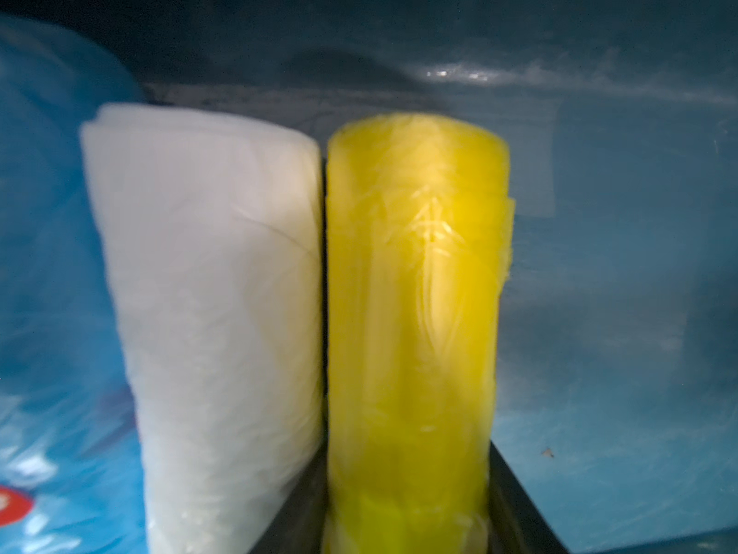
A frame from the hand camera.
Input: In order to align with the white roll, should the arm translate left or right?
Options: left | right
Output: left
